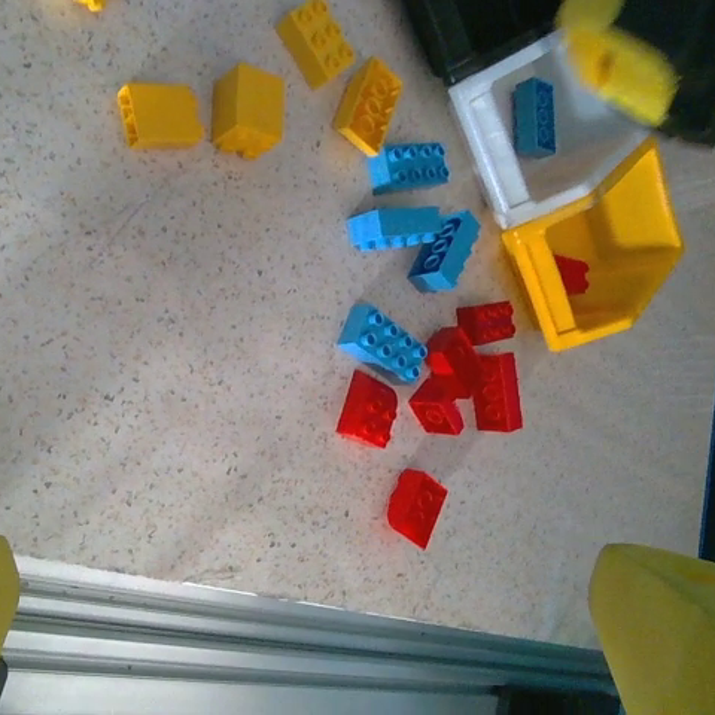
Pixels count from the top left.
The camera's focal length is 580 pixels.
For the blue brick at x=534, y=116, the width is 37 mm.
The true length of the blue brick at x=534, y=116, not its pixel size, is 69 mm.
Checking the blue brick at x=534, y=116 against the black bin at x=472, y=30, the one with less depth is the black bin.
